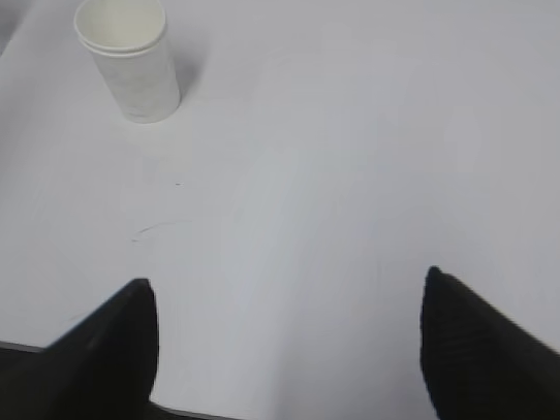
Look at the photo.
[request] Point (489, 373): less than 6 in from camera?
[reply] yep
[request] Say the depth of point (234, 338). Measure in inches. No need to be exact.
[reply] about 13 in
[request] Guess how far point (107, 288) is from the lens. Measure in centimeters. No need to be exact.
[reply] about 37 cm
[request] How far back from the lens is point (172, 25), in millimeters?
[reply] about 522 mm
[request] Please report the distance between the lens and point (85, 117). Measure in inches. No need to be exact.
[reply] about 18 in
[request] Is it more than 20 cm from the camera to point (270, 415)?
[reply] yep
